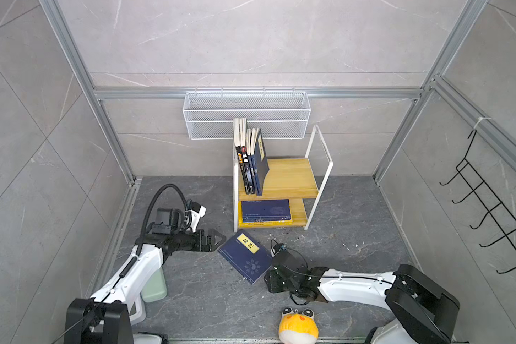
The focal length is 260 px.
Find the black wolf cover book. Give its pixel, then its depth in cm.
(246, 161), 77.7 cm
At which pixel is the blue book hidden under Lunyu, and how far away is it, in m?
(268, 209), 0.990 m
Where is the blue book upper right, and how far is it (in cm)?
(251, 133), 81.6 cm
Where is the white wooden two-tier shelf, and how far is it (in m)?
(267, 192), 0.899 m
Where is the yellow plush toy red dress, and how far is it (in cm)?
(298, 330), 73.2 cm
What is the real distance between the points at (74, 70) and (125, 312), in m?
0.83
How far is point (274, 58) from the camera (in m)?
0.86
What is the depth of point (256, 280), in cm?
90.5
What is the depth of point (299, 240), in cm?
101.9
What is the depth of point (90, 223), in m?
0.86
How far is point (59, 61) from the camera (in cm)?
82.3
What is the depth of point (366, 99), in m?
0.98
